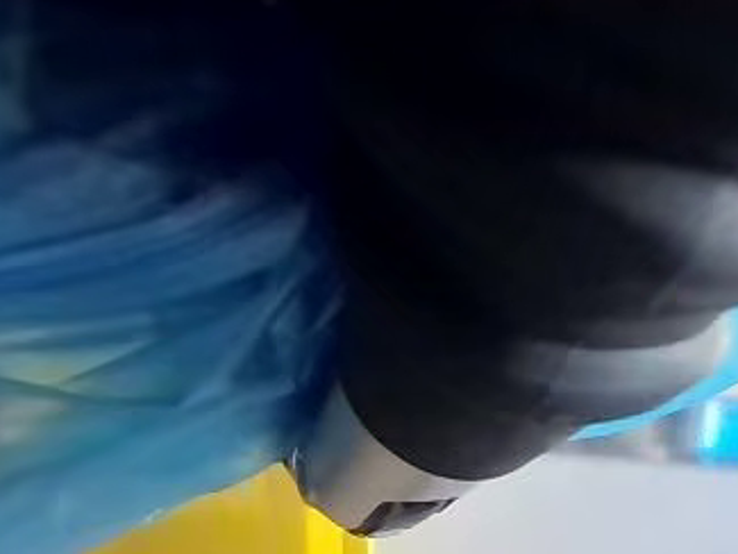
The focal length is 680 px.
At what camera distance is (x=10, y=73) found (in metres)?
0.070

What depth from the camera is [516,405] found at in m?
0.072

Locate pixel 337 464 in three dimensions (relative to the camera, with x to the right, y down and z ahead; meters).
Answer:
(-0.004, 0.026, 0.091)

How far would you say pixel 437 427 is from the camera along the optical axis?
78mm

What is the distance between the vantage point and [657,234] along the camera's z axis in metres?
0.055

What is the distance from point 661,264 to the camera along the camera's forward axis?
0.185 feet

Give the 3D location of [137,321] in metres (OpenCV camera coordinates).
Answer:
(-0.028, 0.006, 0.084)

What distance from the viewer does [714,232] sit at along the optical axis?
0.054 metres

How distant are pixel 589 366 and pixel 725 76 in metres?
0.030

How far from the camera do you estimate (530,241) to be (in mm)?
61

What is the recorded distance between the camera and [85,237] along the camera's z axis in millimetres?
77

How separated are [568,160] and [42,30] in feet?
0.169

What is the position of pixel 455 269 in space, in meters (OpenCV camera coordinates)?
(0.008, -0.001, 0.069)

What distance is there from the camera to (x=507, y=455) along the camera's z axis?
78 millimetres

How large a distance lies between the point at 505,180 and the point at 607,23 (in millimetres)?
14
